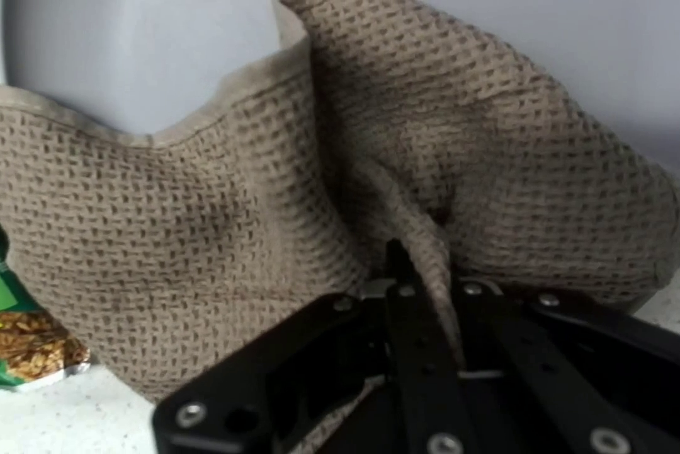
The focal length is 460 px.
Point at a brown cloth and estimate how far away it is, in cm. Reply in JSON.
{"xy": [394, 131], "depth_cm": 16.5}
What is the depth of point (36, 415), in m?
0.240
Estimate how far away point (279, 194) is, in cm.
14.4
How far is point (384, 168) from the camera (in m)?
0.163
